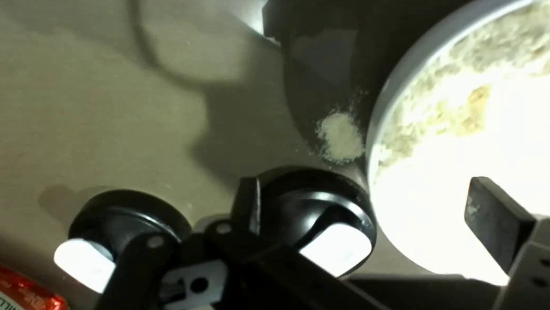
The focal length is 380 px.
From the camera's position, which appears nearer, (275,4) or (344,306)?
(344,306)

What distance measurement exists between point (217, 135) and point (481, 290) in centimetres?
20.0

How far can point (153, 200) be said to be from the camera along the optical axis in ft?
0.974

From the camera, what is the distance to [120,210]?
0.934 ft

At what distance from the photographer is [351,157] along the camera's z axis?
0.263 m

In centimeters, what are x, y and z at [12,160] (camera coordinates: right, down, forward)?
(-19.3, 0.4, 29.3)

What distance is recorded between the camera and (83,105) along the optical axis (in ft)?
0.858

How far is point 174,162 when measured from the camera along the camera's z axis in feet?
0.919

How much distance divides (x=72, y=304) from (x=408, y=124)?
0.366m

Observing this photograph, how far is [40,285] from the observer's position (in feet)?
1.208

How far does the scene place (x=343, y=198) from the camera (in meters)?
0.260

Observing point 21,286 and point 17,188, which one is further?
point 21,286

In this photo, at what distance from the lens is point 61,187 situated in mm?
303

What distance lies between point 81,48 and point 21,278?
0.241 meters

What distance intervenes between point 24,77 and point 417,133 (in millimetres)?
245

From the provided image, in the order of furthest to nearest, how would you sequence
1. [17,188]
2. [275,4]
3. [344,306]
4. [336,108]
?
1. [17,188]
2. [336,108]
3. [275,4]
4. [344,306]

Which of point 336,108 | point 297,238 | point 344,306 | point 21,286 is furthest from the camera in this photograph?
point 21,286

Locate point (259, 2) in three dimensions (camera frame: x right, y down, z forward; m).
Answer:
(-0.008, -0.085, 0.215)

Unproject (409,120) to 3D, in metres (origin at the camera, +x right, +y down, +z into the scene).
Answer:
(0.066, -0.017, 0.185)

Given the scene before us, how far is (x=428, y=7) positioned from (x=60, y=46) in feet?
0.715

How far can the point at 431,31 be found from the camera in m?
0.175

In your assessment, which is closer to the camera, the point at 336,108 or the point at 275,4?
the point at 275,4

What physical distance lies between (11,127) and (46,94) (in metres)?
0.043
